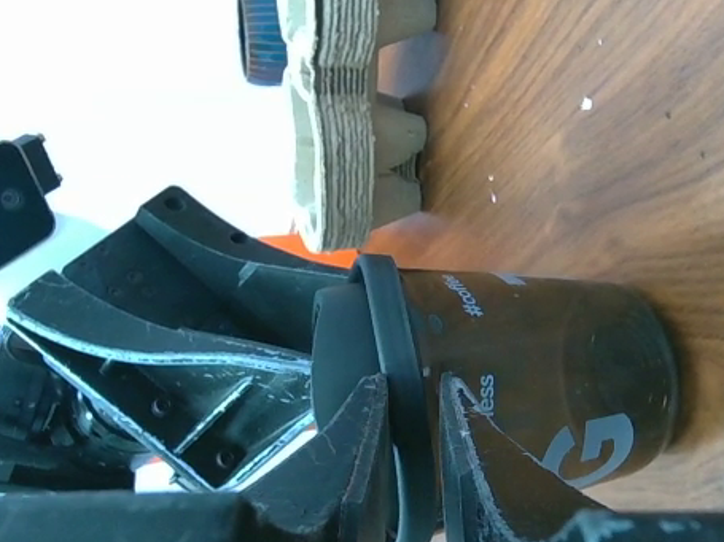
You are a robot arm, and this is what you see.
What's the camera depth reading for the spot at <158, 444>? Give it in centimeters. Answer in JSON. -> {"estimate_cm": 22.6}
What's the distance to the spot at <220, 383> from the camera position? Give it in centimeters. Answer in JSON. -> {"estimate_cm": 21.7}
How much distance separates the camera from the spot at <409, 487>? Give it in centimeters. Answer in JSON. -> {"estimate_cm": 14.3}
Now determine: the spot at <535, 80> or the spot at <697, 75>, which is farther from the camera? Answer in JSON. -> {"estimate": "spot at <535, 80>"}
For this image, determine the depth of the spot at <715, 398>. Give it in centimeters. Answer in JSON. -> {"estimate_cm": 17.2}
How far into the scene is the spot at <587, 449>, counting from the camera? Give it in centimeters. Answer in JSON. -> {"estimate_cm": 17.5}
